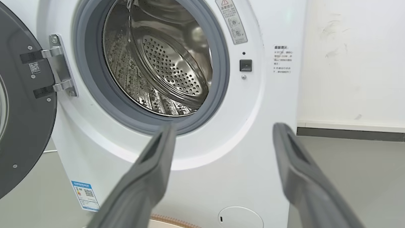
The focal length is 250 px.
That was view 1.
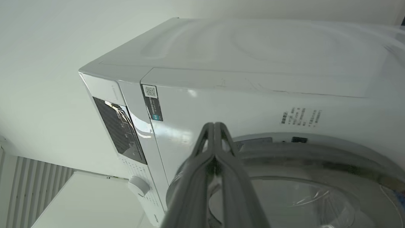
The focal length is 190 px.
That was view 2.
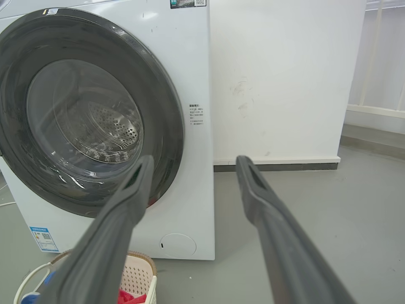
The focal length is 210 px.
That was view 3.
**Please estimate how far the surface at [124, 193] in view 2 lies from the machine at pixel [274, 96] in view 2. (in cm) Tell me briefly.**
161.5 centimeters

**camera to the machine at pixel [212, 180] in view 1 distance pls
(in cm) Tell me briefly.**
57.4 centimeters or so.

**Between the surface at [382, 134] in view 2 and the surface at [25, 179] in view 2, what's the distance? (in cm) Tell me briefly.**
Close to 263.3 centimeters.

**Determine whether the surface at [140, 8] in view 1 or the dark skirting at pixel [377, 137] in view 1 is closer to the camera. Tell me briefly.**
The surface at [140, 8] in view 1 is the nearer one.

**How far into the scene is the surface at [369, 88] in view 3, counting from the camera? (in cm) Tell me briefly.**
Roughly 141.3 centimeters.

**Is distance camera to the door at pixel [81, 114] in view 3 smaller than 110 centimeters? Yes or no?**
yes

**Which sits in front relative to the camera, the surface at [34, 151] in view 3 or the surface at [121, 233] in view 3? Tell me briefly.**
The surface at [121, 233] in view 3 is closer to the camera.

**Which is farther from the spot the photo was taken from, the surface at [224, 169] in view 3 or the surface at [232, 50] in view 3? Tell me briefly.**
The surface at [224, 169] in view 3 is the farther one.

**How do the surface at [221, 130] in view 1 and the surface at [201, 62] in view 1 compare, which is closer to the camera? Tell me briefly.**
The surface at [221, 130] in view 1 is closer to the camera.

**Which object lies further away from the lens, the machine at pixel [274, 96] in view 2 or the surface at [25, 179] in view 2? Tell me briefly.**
The surface at [25, 179] in view 2 is further away.

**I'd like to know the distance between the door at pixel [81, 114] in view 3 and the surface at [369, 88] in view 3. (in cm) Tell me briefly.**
170.9 centimeters

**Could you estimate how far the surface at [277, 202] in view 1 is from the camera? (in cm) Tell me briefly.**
About 54.9 centimeters from the camera.

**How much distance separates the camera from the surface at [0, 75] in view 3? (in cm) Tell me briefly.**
I'd say 41.2 centimeters.

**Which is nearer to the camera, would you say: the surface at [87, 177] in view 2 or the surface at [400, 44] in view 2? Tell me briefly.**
It looks like the surface at [400, 44] in view 2 is nearer.

